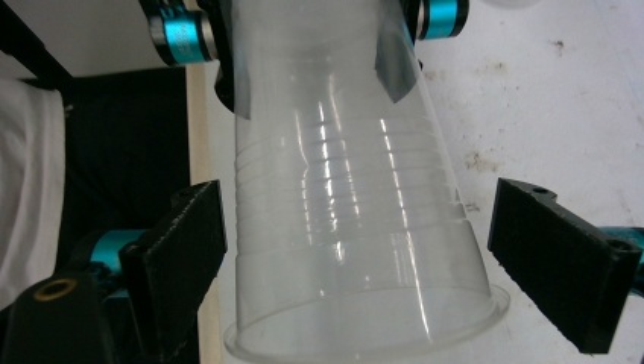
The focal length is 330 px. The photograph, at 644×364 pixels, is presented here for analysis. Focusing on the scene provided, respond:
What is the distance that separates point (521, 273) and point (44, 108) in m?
0.411

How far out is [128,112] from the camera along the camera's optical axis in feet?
1.142

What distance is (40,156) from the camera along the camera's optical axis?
0.302 meters

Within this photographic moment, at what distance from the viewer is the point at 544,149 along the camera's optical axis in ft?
0.716

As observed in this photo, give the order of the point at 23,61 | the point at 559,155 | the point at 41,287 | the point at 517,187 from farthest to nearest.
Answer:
the point at 23,61
the point at 559,155
the point at 517,187
the point at 41,287

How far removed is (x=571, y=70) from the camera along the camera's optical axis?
234 mm

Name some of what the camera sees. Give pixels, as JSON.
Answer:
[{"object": "cup", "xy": [350, 211]}]

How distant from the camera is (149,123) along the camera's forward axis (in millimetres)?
345

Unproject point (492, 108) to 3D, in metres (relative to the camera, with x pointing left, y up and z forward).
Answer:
(-0.118, 0.050, 0.226)

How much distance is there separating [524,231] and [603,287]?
0.024 m

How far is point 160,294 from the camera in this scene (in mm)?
66

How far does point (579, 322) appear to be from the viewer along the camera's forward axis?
0.069m

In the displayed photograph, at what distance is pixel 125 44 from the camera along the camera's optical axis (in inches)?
36.52

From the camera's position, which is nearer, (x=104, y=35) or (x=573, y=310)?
(x=573, y=310)

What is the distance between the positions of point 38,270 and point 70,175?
9.1 cm

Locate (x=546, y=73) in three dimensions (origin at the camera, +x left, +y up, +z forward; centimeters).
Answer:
(-16.0, 7.7, 23.3)

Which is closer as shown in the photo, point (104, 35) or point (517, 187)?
point (517, 187)
